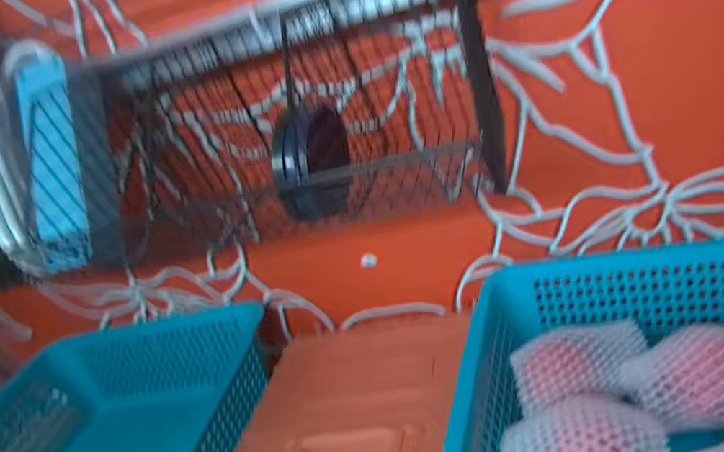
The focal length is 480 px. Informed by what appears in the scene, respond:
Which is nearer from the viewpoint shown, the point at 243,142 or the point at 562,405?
the point at 562,405

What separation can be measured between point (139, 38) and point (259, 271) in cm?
26.1

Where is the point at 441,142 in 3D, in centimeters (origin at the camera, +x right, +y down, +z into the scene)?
(8.0, -7.8, 47.3)

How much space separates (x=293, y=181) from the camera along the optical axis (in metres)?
0.341

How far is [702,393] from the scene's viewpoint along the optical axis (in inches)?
13.48

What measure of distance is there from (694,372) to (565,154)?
21.1cm

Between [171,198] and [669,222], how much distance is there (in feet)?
1.742

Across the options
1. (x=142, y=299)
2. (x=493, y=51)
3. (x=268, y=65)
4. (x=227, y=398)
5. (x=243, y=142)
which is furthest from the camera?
(x=142, y=299)

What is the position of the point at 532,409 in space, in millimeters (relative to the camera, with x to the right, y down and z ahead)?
(151, 152, 408)

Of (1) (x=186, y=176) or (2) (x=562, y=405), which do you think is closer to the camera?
(2) (x=562, y=405)

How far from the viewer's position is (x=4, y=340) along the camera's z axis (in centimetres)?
85.0

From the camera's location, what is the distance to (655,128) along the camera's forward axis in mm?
393

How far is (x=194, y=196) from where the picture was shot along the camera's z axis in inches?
23.17

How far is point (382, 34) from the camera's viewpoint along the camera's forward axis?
440 mm

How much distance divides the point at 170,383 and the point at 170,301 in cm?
12.0

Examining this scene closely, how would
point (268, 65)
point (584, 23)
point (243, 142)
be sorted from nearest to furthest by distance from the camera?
point (584, 23) < point (268, 65) < point (243, 142)

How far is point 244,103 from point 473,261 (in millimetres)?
278

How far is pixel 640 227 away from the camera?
0.441 m

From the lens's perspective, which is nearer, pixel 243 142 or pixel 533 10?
pixel 533 10

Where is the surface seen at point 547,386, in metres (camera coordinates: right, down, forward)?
(0.165, 0.133, 0.407)

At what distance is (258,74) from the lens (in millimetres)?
493

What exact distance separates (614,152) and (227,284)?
48.5 cm

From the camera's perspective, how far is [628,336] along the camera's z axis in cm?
41.9
